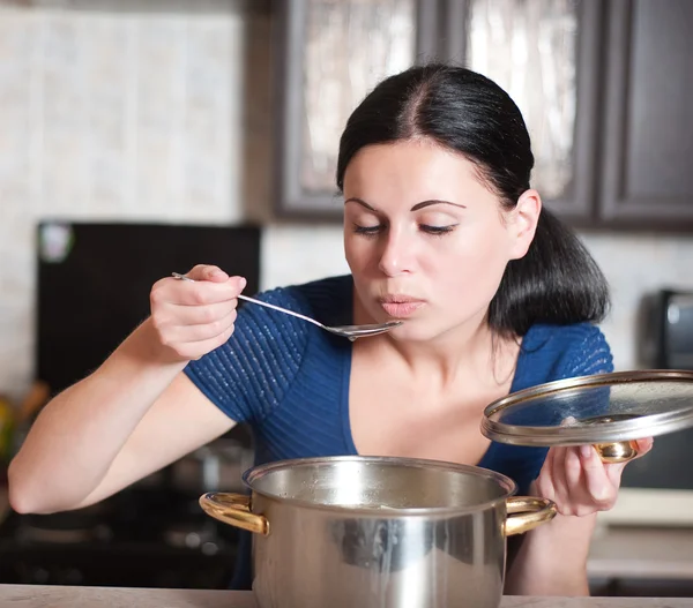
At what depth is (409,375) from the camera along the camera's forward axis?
1303 mm

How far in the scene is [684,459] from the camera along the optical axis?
2.12m

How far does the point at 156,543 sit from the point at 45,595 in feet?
3.89

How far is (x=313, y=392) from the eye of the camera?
127 cm

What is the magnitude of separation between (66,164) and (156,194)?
0.25 m

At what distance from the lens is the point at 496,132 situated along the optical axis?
1134 mm

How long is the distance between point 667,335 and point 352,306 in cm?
123

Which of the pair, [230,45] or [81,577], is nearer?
[81,577]

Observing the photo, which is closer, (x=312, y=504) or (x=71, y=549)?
(x=312, y=504)

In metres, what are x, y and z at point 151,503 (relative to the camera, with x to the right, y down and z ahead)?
(-0.46, 0.47, 2.25)

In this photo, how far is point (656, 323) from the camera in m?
2.47

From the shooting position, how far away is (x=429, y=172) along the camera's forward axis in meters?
1.06

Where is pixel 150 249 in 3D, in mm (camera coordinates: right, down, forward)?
(-516, -143, 2496)

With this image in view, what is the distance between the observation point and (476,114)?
1114 millimetres

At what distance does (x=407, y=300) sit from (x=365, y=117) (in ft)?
0.75

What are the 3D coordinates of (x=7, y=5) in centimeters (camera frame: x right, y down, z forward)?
(-86, -76, 240)

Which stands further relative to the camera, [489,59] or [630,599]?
[489,59]

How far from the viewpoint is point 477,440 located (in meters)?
1.26

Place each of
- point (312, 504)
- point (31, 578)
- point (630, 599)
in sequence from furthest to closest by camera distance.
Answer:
point (31, 578) → point (630, 599) → point (312, 504)

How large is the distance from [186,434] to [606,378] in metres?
0.54

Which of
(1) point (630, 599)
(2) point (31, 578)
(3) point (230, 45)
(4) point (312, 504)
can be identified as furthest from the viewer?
(3) point (230, 45)

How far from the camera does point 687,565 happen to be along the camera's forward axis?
1.96m

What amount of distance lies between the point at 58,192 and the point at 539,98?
1.26 m
